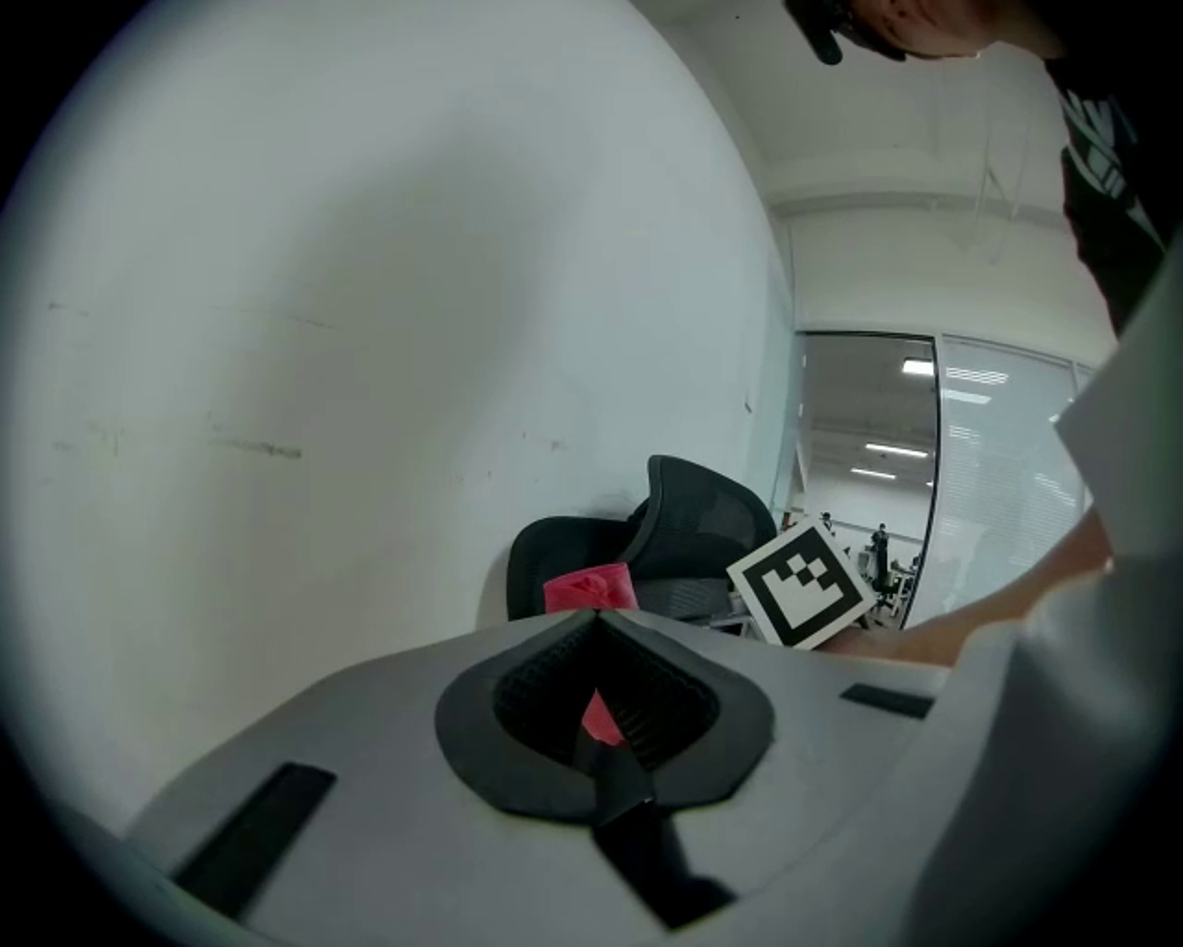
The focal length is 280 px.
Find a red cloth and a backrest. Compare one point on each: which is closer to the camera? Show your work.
Red cloth: at (605, 587), depth ~ 20.7 cm
Backrest: at (705, 520), depth ~ 39.8 cm
Depths: 20.7 < 39.8
Closer: red cloth
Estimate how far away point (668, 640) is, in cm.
8.0
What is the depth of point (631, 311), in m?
0.406
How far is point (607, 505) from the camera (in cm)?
41.8
